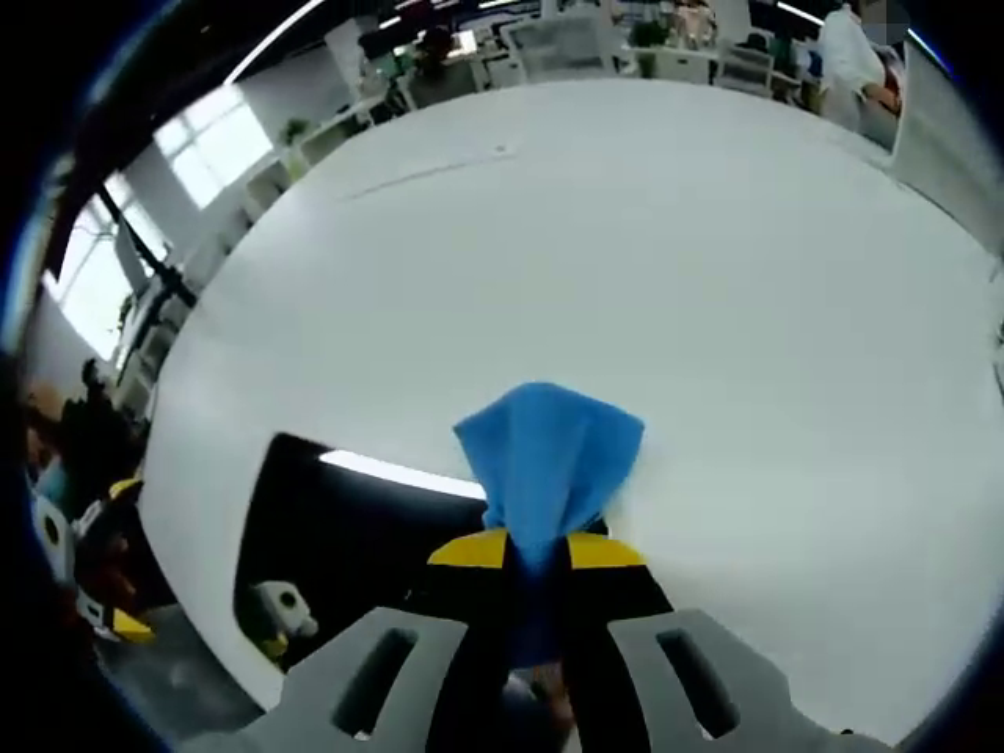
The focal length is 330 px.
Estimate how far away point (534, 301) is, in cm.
19.8
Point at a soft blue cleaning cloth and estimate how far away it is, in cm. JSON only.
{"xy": [549, 451], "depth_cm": 10.6}
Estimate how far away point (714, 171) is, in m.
0.244
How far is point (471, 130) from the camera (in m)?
0.430
